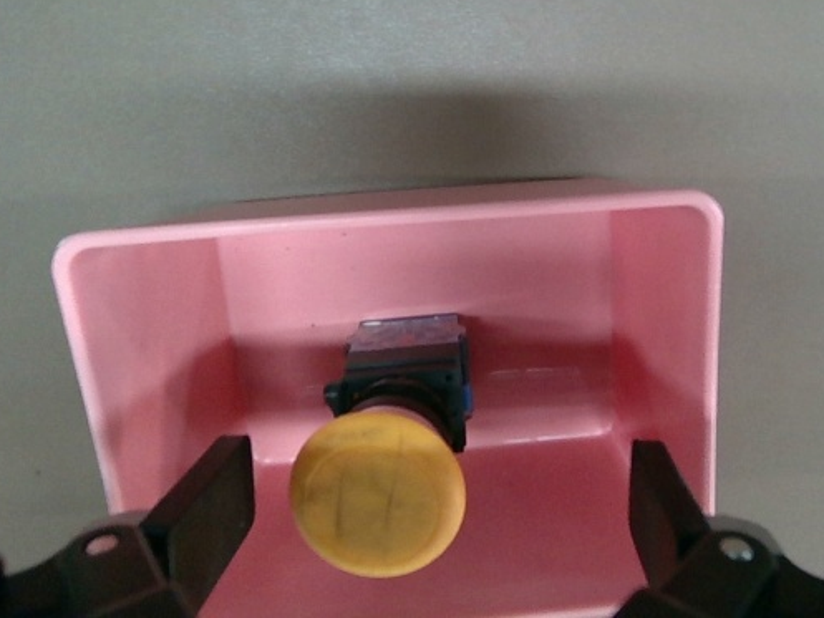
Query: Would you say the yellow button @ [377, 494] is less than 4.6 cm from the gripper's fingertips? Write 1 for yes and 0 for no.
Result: 1
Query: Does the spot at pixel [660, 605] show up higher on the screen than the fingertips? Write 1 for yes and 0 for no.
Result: 0
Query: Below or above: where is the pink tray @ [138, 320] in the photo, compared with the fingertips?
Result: Above
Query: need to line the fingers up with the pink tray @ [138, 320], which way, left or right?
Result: Left
